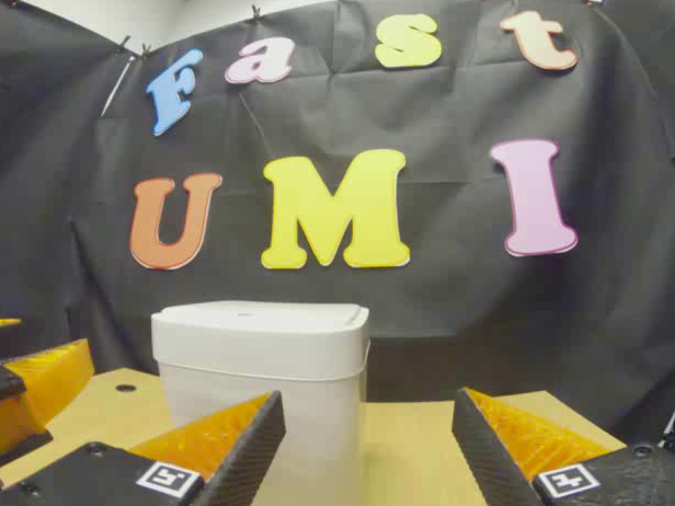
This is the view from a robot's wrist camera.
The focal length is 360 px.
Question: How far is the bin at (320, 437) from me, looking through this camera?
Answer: 27.2 cm

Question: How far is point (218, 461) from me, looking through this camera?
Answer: 8.8 cm

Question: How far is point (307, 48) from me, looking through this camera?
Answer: 91.5 cm

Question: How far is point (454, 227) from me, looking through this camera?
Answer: 71.6 cm

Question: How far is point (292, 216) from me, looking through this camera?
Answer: 83.5 cm

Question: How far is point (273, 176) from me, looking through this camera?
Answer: 85.8 cm

